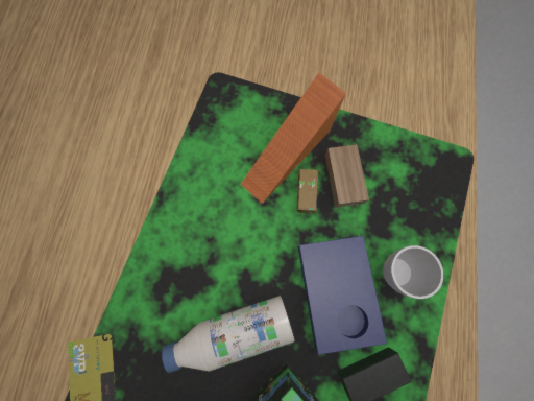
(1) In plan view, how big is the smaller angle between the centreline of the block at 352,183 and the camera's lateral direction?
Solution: roughly 82 deg
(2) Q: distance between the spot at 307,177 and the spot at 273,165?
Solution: roughly 1.9 inches
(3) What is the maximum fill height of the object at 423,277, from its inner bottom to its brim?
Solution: roughly 2.1 inches
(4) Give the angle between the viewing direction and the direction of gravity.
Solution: roughly 14 deg
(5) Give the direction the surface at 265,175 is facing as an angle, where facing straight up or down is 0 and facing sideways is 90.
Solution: roughly 33 deg
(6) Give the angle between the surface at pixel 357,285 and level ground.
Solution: roughly 0 deg
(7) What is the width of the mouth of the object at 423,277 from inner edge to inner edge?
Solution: roughly 2.1 inches
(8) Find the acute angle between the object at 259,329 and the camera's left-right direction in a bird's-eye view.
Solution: roughly 18 deg
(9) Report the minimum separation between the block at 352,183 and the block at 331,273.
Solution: roughly 1.8 inches
